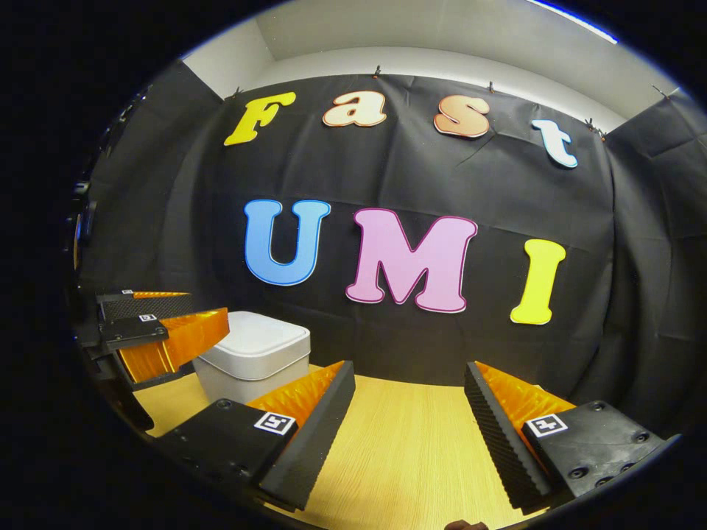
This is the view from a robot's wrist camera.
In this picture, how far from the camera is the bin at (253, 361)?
roughly 31.8 centimetres
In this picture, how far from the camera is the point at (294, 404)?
roughly 9.1 centimetres
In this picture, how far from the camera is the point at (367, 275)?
roughly 71.4 centimetres
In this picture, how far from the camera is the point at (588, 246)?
roughly 52.9 centimetres
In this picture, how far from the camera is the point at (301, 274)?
roughly 76.6 centimetres
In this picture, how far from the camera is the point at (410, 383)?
roughly 73.0 centimetres
